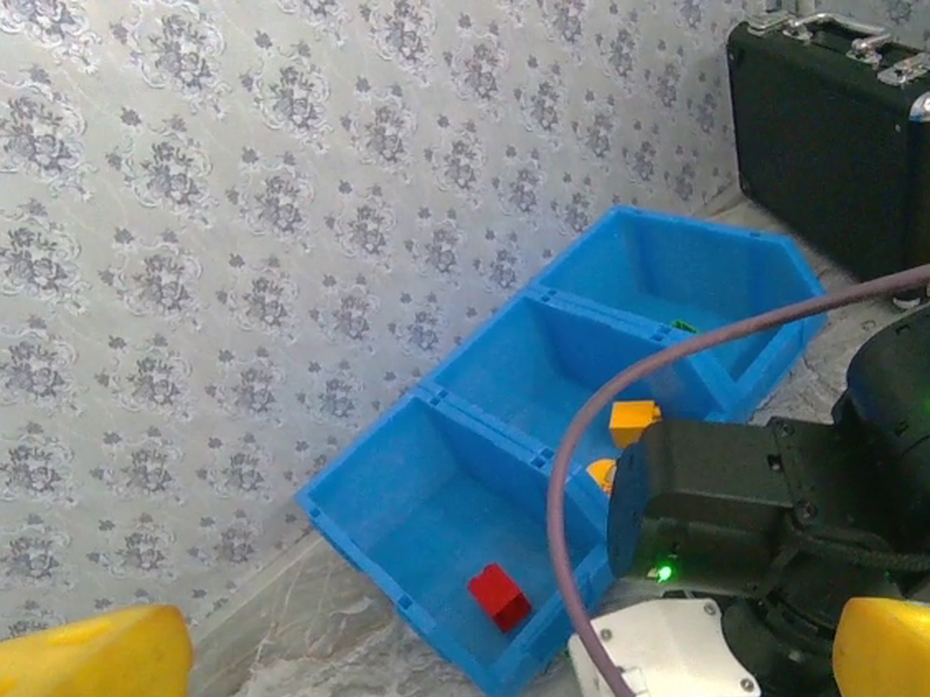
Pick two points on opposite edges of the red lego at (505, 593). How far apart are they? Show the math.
Real size ≈ 3.6 cm
Edge pixels: (483, 612), (517, 583)
Size in the image = sqrt((517 - 483)^2 + (612 - 583)^2) = 45 px
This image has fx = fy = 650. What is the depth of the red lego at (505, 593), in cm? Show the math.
Depth = focal length * real size / size in the image = 650 * 3.6 / 45 = 52.0 cm
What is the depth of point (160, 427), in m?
0.572
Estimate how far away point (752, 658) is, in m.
0.287
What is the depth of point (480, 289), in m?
0.718
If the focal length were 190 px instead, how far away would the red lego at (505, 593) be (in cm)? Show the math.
Depth = focal length * real size / size in the image = 190 * 3.6 / 45 = 15.2 cm
